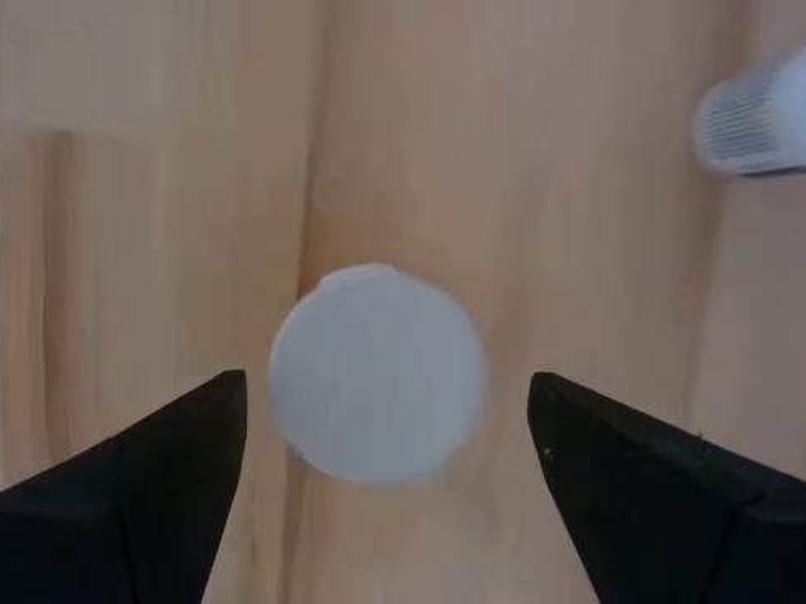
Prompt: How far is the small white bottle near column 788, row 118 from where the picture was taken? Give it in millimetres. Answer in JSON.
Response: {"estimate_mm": 142}

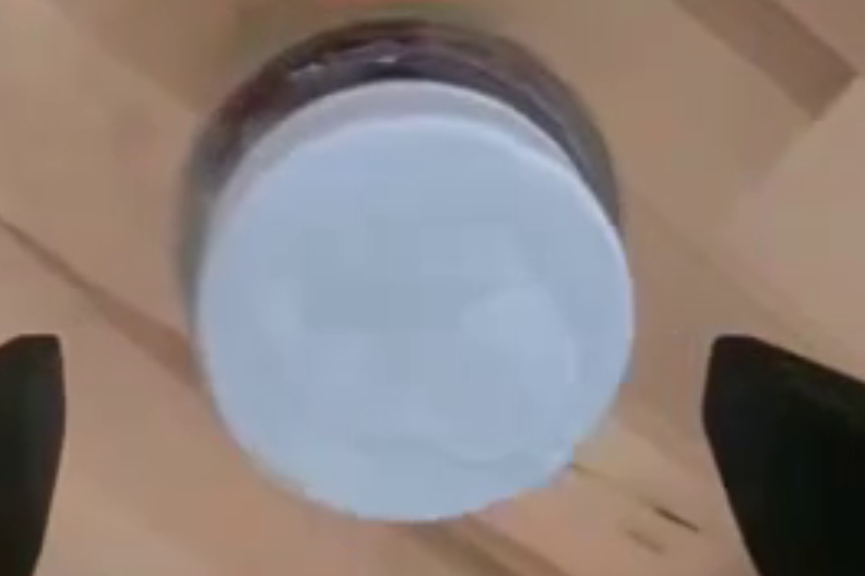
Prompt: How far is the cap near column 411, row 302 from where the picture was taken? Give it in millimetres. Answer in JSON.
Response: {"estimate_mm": 119}

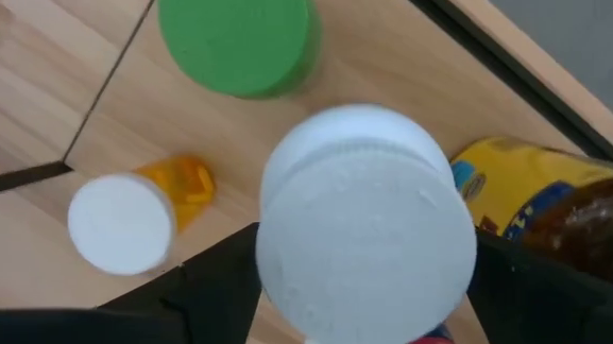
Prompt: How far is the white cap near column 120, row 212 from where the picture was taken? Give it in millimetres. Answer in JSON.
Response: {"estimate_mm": 145}

